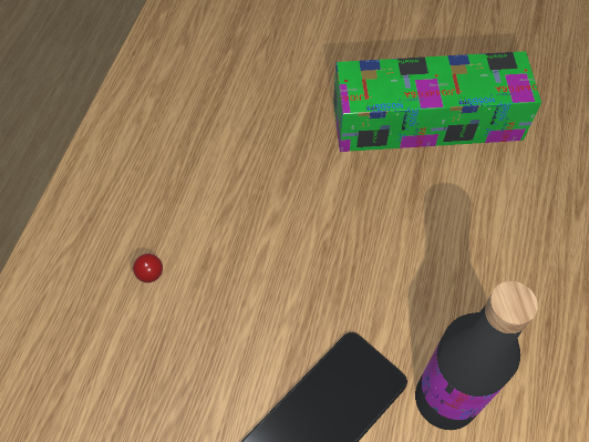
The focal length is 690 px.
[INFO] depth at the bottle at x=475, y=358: 19.5 in
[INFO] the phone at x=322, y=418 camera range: 24.8 in
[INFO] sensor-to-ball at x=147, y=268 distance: 26.9 in
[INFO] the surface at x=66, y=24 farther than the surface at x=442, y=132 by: 54.2 in
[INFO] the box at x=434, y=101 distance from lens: 28.8 in
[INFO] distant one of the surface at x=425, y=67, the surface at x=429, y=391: The surface at x=425, y=67
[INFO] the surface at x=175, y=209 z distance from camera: 29.5 in
